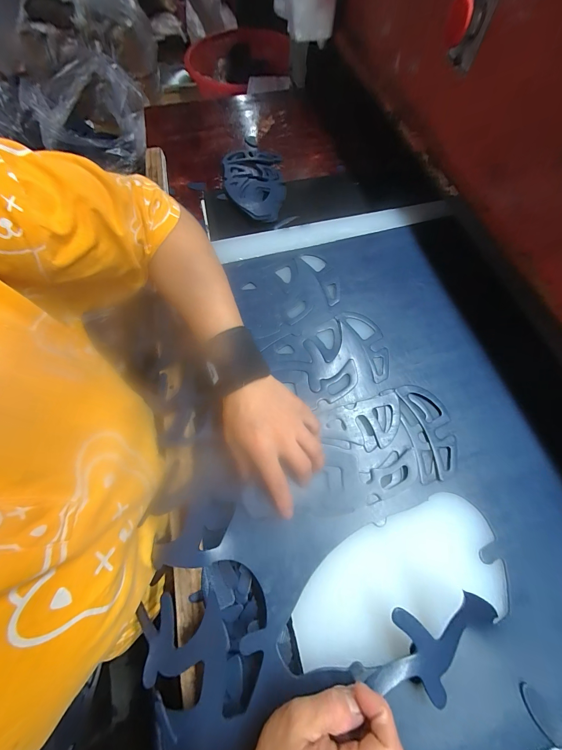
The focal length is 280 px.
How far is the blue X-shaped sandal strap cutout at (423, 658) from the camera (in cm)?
23.1
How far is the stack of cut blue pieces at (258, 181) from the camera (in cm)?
55.0
